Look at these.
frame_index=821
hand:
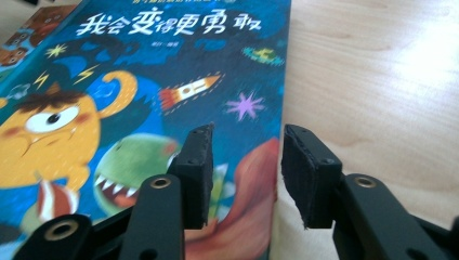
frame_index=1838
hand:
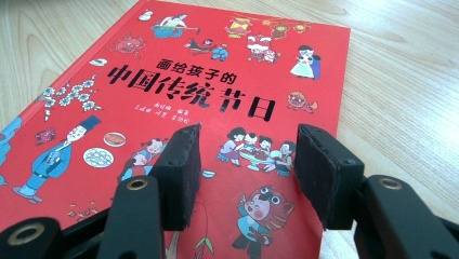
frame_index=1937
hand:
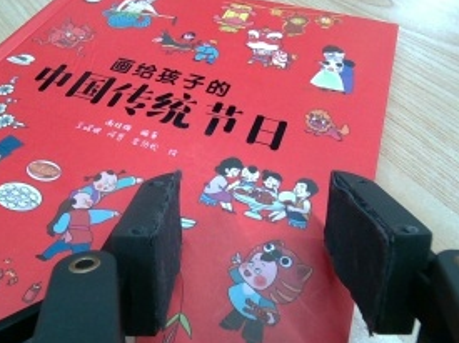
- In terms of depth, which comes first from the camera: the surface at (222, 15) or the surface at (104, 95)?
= surface at (104, 95)
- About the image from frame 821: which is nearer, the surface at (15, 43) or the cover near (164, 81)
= cover near (164, 81)
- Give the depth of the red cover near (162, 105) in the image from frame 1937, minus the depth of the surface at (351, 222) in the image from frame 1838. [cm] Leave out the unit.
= 7.5
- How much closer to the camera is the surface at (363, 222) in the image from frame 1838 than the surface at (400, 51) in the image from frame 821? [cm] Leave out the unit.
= 12.6
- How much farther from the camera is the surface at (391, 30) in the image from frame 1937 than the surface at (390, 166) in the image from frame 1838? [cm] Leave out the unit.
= 5.7
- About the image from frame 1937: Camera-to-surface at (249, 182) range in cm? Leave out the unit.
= 12.3
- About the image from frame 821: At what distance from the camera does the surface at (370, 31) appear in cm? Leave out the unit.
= 20.6
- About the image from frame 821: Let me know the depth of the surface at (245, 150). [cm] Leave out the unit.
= 12.3
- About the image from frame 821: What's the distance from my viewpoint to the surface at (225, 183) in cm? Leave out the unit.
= 11.4
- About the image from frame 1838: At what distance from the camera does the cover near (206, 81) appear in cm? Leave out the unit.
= 14.5
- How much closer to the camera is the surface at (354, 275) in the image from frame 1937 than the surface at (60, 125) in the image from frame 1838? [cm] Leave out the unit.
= 5.4
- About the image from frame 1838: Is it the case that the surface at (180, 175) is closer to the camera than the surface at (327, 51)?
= Yes.
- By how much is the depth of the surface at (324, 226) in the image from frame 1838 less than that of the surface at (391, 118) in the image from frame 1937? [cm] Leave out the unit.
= 8.3
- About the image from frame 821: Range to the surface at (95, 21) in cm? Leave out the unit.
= 22.2
